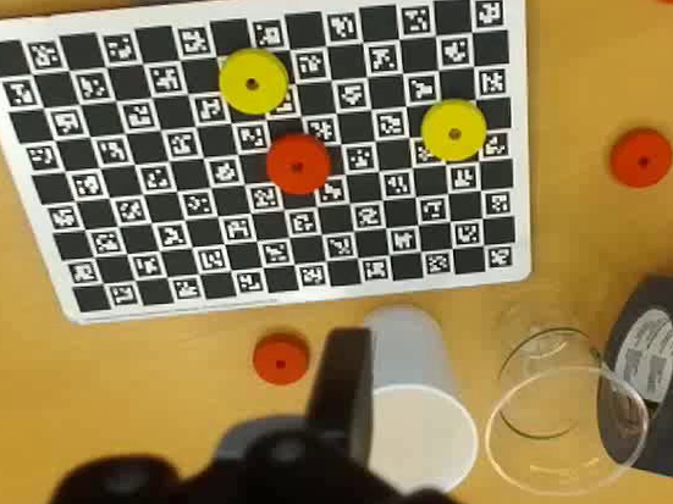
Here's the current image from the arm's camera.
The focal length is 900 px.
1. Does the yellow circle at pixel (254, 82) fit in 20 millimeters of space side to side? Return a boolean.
false
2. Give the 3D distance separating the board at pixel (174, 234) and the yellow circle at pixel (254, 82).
around 116 millimeters
